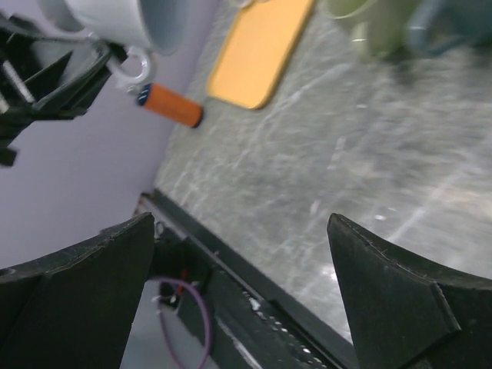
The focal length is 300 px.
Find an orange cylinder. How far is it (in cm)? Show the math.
Location: (157, 99)
Opposite edges: (141, 92), (201, 118)
Span in pixels = √((201 − 141)² + (118 − 92)²) = 65 px
True span ≈ 13.3 cm
Depth = focal length × true span ÷ span in pixels = 300 × 13.3 ÷ 65 = 61.4 cm
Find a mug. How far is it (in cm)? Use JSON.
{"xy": [441, 24], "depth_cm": 25.8}
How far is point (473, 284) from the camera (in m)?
0.06
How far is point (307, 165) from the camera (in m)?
0.42
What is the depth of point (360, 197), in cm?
34.6
